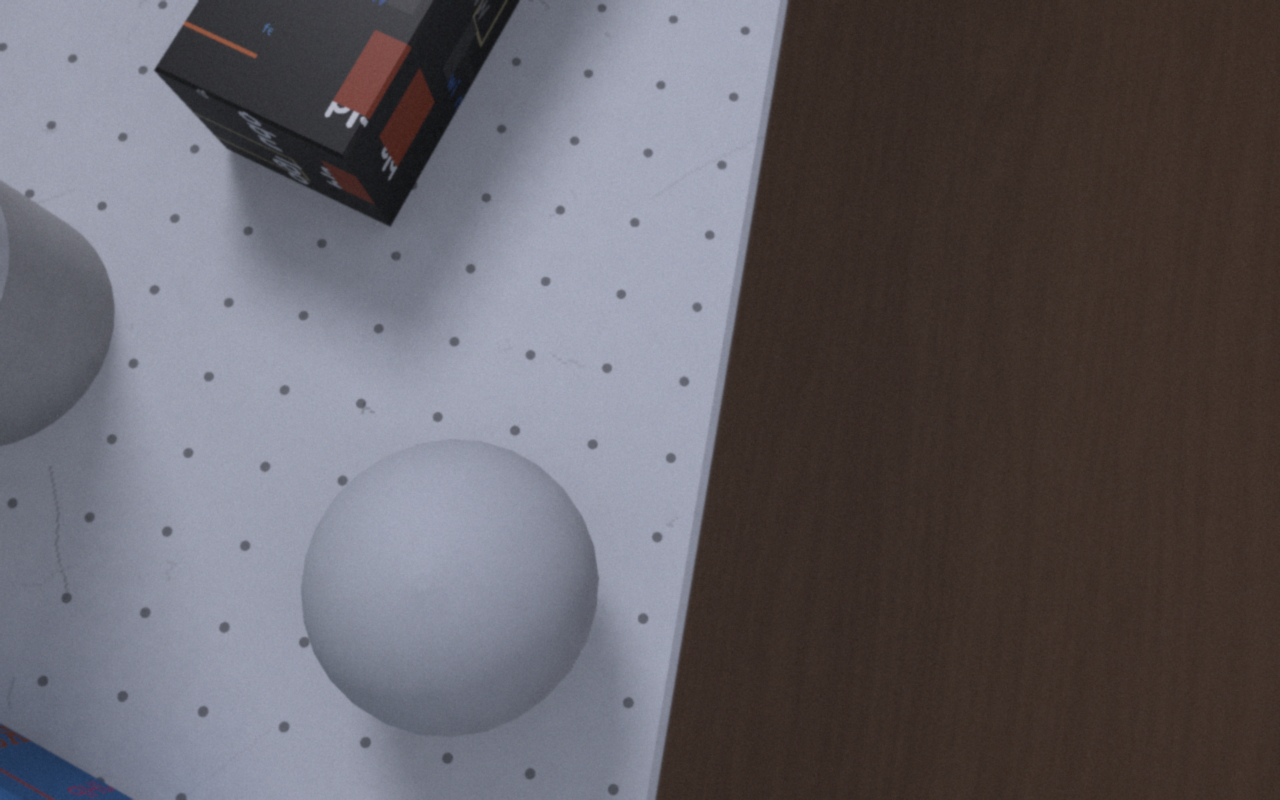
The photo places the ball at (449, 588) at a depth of 16.7 centimetres.
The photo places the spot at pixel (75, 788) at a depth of 20.5 centimetres.
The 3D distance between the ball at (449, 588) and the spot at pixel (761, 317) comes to 101.4 centimetres.
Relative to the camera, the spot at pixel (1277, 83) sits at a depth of 121.3 centimetres.
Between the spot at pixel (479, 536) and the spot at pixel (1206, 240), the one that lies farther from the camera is the spot at pixel (1206, 240).
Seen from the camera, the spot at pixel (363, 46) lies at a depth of 20.7 centimetres.
